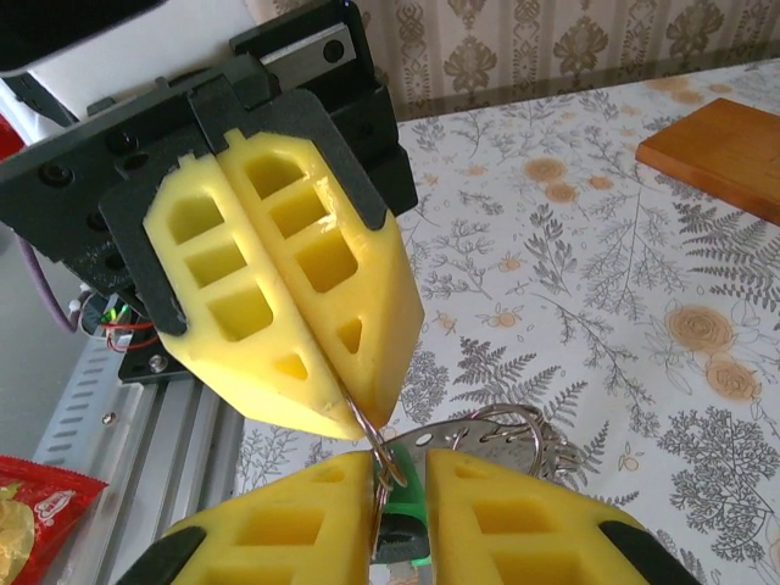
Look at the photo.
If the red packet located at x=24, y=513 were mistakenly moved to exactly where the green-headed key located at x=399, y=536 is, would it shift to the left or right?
right

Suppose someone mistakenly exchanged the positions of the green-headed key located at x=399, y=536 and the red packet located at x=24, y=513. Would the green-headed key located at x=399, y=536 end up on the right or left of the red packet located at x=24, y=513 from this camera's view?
left

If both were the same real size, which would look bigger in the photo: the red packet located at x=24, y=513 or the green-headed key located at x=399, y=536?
the green-headed key

